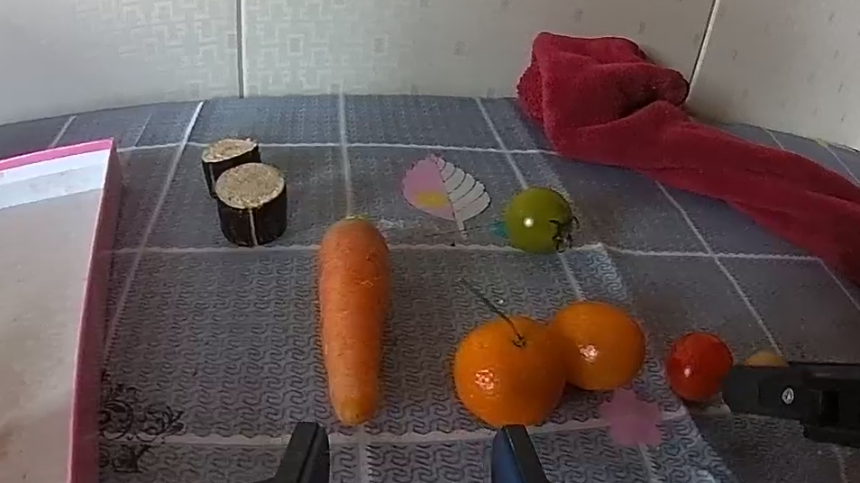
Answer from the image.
Does the carrot exceed the width that fits between gripper fingers opened to 1 centimetre?

Yes

Is a gripper opening of 2 centimetres wide enough to fit around the green tomato located at (539, 219)?

No

For grasp planning: is the width of the dark round roll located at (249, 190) more than 7 centimetres?

No

On the image's horizontal axis, does the green tomato located at (539, 219) fall left or right of the dark round roll?

right

Horizontal direction for moving the green tomato located at (539, 219) to the carrot? (left/right)

left

Which direction on screen, down or up, brings the dark round roll to the carrot?

down

